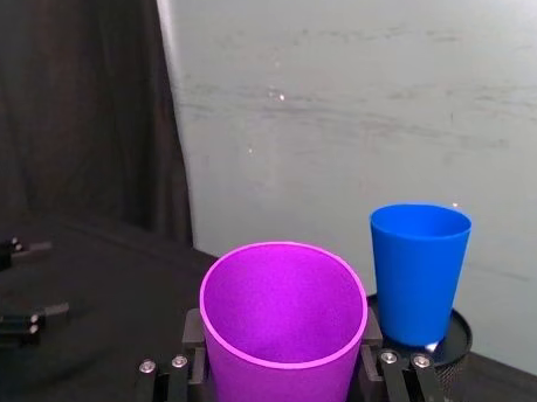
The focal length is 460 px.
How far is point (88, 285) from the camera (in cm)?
59.5
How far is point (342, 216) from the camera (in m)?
0.838
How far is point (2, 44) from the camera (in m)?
0.775
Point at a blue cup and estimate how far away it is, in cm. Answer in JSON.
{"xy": [419, 240], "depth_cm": 27.6}
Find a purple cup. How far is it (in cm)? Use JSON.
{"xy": [284, 310], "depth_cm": 17.1}
